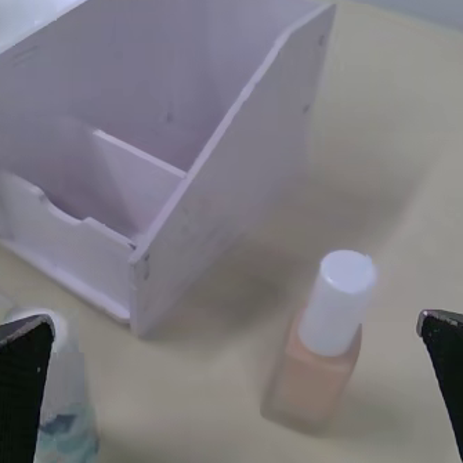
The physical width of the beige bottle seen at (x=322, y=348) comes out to 3.2 centimeters.
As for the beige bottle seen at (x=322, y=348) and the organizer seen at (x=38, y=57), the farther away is the organizer.
